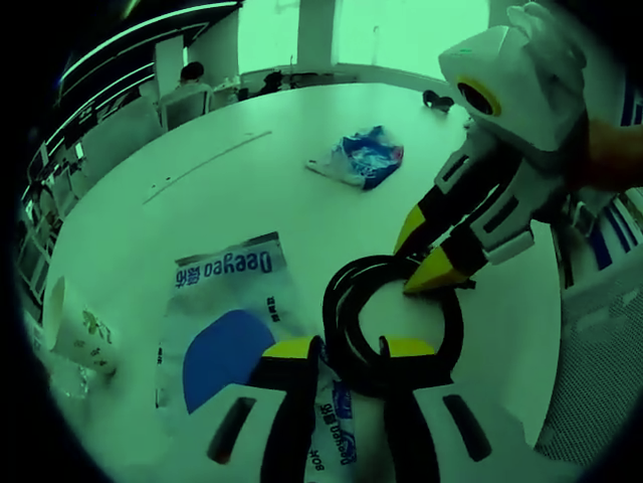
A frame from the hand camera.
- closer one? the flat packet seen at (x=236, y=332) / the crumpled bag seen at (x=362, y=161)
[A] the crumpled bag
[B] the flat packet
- B
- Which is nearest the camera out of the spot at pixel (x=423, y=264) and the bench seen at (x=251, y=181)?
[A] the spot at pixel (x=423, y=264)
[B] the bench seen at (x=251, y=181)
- A
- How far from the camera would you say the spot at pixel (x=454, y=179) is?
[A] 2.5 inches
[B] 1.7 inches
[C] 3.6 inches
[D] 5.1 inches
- D
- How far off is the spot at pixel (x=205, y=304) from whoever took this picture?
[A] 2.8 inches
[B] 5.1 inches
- B
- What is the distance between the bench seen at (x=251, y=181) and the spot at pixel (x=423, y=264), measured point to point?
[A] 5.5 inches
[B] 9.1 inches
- B
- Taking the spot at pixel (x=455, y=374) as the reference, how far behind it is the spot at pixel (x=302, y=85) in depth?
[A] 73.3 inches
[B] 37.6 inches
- A
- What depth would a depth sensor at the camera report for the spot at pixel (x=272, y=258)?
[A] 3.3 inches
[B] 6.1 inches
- B
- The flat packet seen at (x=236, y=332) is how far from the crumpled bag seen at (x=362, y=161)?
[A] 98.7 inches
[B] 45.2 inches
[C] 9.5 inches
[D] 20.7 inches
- C
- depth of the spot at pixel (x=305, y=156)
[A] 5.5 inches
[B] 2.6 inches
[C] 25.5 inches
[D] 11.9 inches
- D
